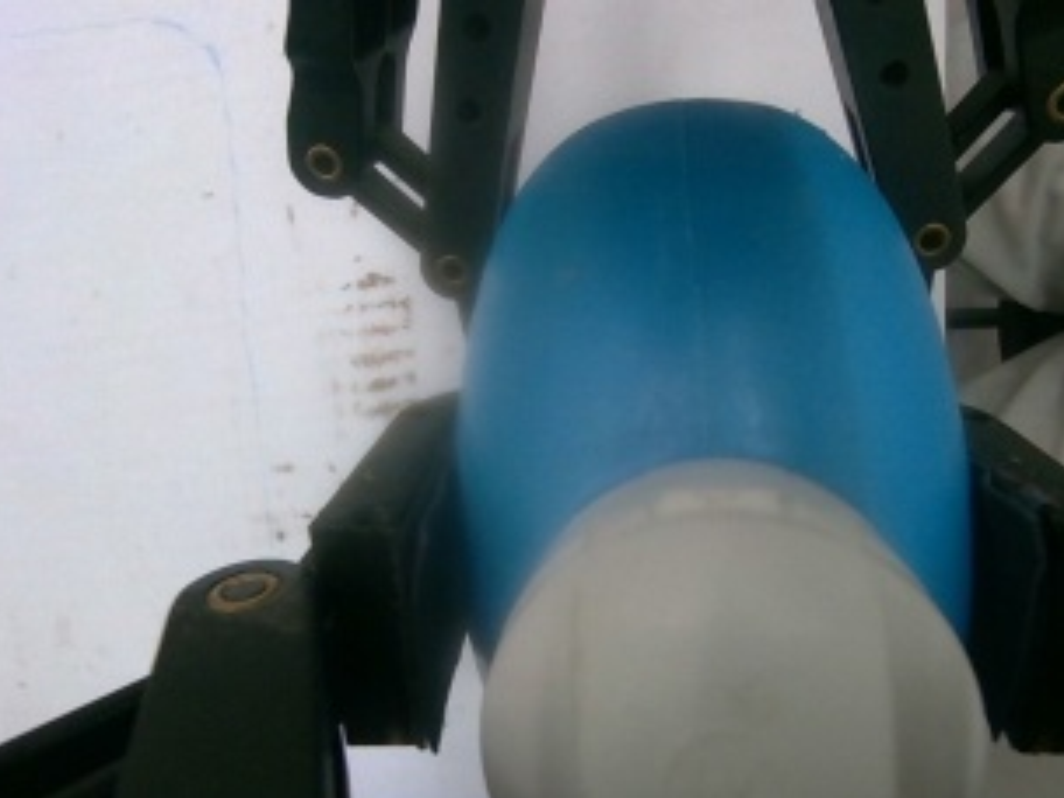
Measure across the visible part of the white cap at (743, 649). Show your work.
Actual size ≈ 3.8 cm
Edges: (497, 652), (959, 647)
Size in the image = √((959 - 497)² + (652 - 647)²) = 462 px
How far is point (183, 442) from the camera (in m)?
0.347
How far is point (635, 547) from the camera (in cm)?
6.3
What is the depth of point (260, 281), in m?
0.335
